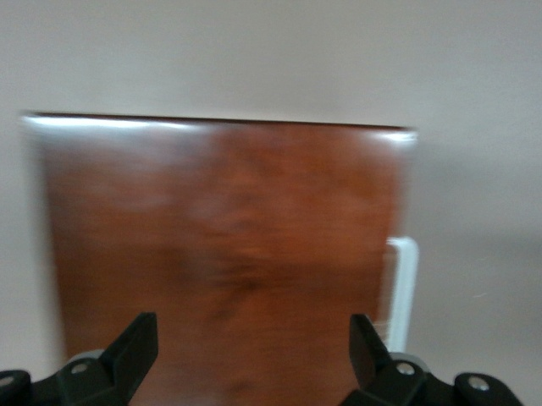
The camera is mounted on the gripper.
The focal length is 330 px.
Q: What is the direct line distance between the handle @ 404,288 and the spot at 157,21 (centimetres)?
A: 47.6 cm.
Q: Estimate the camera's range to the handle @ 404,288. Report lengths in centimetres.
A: 45.9 cm.
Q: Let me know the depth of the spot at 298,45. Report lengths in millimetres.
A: 397 mm.
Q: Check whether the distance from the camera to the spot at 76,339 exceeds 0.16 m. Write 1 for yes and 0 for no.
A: 1
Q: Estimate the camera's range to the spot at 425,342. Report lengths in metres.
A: 0.477 m.
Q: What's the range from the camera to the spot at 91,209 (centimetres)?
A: 23.2 cm.
